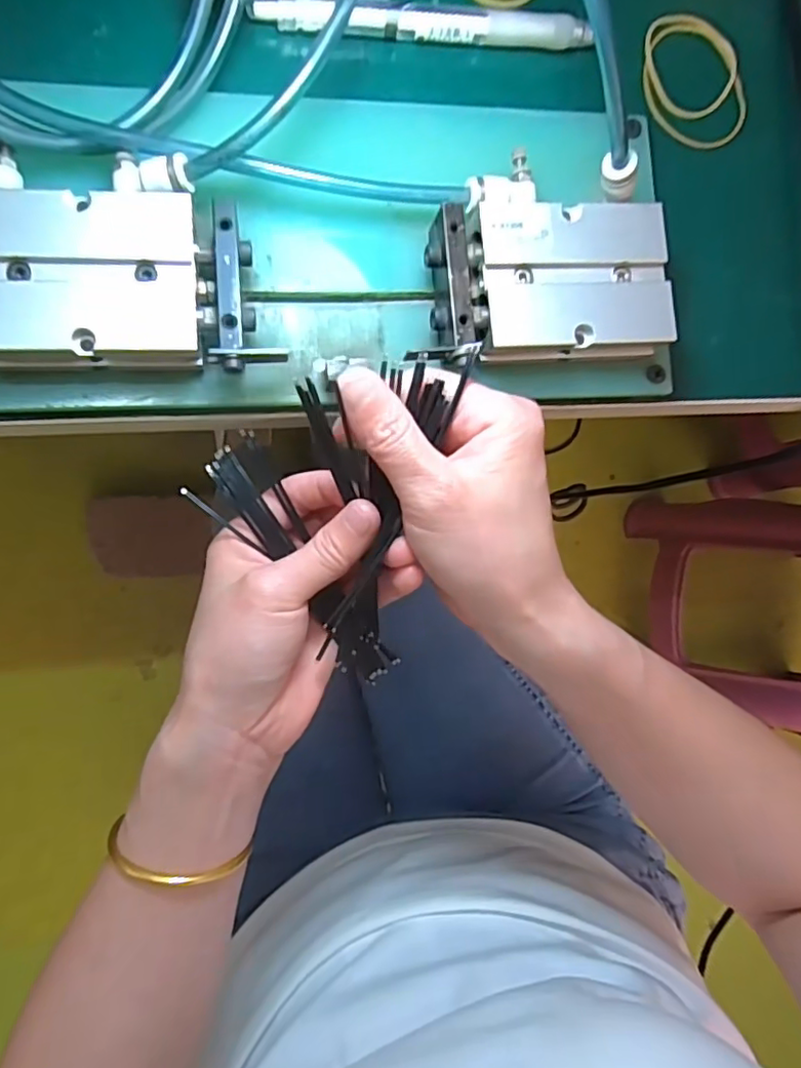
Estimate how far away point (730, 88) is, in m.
0.272
